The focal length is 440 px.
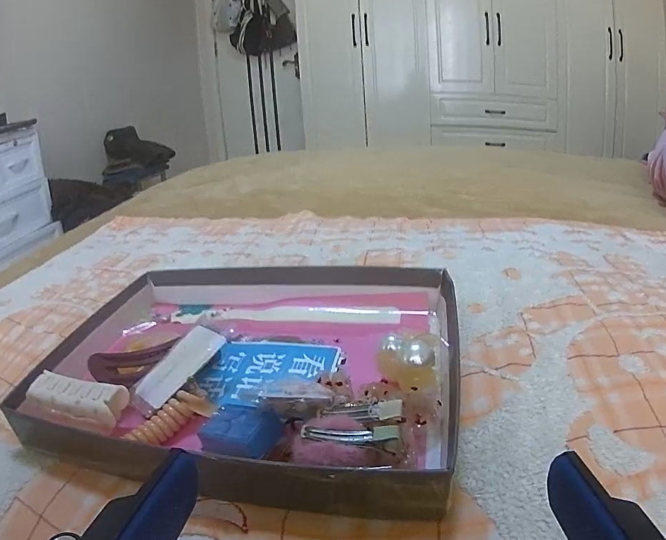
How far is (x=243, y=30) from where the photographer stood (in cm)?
290.4

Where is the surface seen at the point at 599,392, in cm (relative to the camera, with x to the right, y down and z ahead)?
(17.6, 7.6, 23.9)

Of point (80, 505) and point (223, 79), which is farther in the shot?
point (223, 79)

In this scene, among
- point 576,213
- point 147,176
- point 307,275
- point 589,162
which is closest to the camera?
point 307,275

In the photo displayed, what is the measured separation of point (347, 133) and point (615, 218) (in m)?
2.177

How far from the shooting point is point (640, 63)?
1994 mm

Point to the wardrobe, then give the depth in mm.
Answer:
[490,13], 2167 mm

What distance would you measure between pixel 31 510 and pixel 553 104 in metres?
2.827

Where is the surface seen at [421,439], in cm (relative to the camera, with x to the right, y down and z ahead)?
(4.7, 9.0, 21.6)

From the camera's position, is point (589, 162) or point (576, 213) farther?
point (589, 162)

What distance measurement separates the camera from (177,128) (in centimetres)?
296.9

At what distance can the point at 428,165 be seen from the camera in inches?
44.87

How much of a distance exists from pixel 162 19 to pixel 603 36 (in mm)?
2901

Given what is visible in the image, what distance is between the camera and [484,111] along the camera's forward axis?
240.7cm

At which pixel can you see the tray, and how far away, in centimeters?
(321, 492), 18.1 centimeters

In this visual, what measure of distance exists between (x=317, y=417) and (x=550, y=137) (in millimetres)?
2682

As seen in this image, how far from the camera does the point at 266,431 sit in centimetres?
21.2

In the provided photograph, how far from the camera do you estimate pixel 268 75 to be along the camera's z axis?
10.088 feet

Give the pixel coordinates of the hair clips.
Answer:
(348, 434)

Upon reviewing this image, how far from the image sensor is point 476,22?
2213 mm
